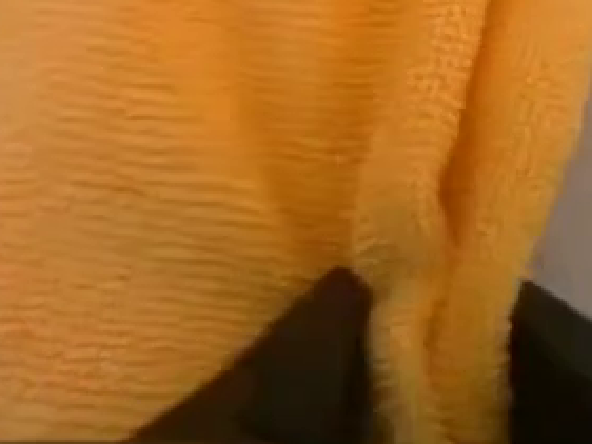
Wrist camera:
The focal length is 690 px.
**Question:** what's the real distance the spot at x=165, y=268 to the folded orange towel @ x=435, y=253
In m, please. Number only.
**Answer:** 0.042

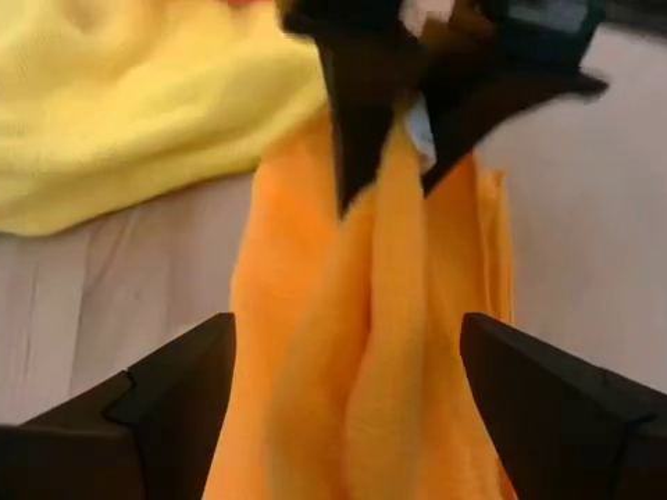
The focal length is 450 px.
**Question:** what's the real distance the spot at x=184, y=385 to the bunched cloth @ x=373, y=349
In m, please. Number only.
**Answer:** 0.051

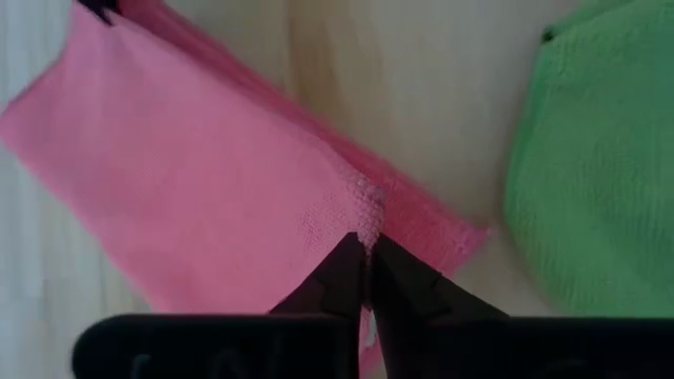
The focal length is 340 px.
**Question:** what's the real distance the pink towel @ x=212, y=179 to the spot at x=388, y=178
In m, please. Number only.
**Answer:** 0.104

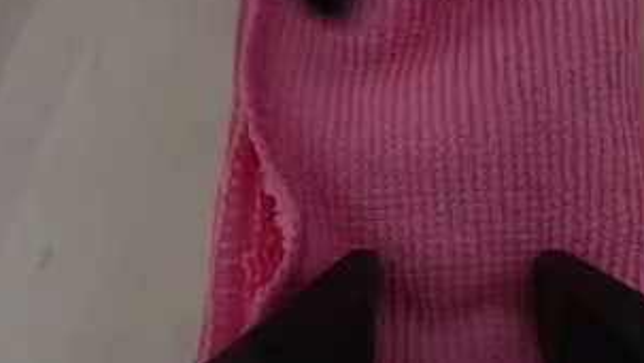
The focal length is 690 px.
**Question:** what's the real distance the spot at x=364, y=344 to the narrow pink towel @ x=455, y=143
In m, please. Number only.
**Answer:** 0.043

